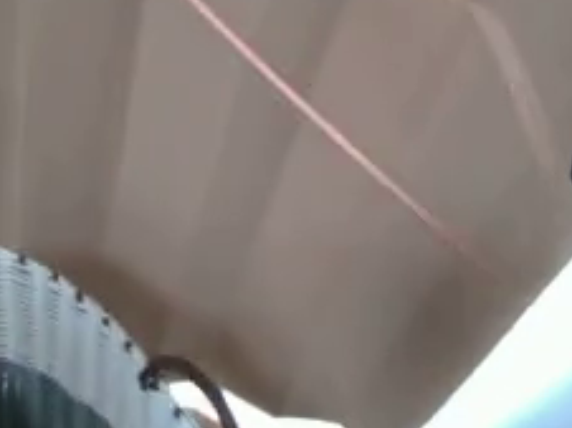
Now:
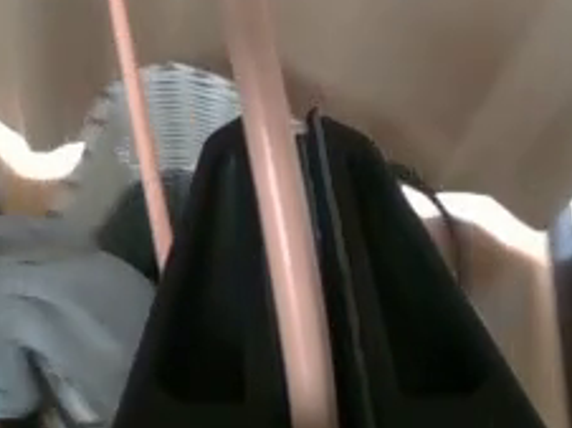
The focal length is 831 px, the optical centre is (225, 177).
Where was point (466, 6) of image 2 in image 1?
[307, 227]
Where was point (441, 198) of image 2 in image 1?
[289, 425]
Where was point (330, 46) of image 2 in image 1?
[178, 255]
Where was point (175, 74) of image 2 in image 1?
out of view
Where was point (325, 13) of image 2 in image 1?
[172, 222]
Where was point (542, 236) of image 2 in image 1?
out of view
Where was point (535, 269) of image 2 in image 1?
out of view
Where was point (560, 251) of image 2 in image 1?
out of view
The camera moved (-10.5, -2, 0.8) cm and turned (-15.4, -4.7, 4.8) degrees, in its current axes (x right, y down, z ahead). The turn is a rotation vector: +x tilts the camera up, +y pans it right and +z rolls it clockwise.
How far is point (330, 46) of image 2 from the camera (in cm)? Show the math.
In image 1: (178, 255)
Lens distortion: small
With the camera's turn undone = (178, 255) rotated by (15.4, 4.7, -4.8) degrees = (244, 31)
Disparity in x = 244 - 330 = -86 px
Pixels from centre = 244 - 225 = 19 px
Depth = (focal length * move right - pixels from centre * move ahead) / disparity = (831 * (-10.5) - 19 * 0.8) / (-86) = (-8725.5 - 15.2) / (-86) = -8740.7 / (-86) = 101.6 cm
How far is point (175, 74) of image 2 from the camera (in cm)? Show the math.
In image 1: out of view, so can't triangulate
Depth: about 79.3 cm
